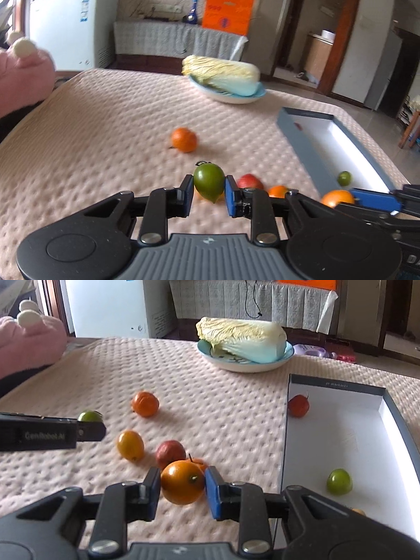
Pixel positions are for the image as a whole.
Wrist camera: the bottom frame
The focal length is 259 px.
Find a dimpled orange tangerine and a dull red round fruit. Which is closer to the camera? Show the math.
Dimpled orange tangerine: at (145, 403), depth ~ 37.1 cm
Dull red round fruit: at (170, 453), depth ~ 27.7 cm
Compare the depths: 27.7 < 37.1
Closer to the camera: dull red round fruit
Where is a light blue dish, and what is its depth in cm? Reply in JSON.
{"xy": [250, 365], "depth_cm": 44.4}
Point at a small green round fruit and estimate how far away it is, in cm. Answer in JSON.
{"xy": [339, 481], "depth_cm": 21.7}
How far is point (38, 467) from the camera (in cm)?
29.9
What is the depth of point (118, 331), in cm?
203.8
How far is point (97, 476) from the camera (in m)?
0.29
